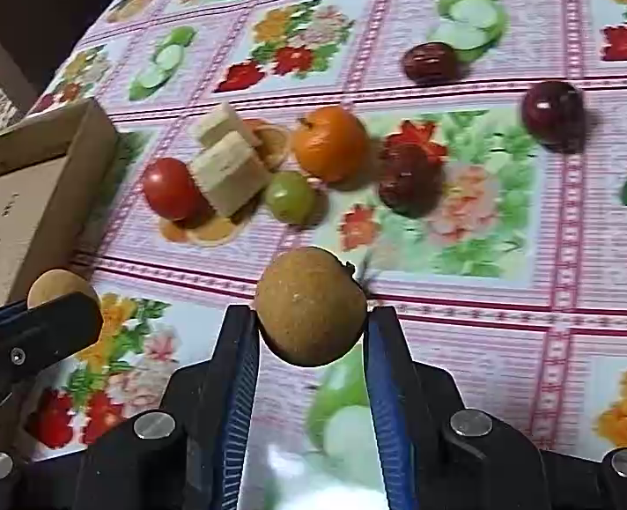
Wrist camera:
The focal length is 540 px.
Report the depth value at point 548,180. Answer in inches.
Its depth is about 8.2 in.
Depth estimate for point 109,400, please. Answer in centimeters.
Roughly 23.6 cm.
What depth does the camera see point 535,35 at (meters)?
0.255 m.
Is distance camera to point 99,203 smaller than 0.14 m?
No.
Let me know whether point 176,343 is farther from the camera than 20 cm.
Yes.
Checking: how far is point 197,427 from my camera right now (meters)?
Depth: 0.085 m.
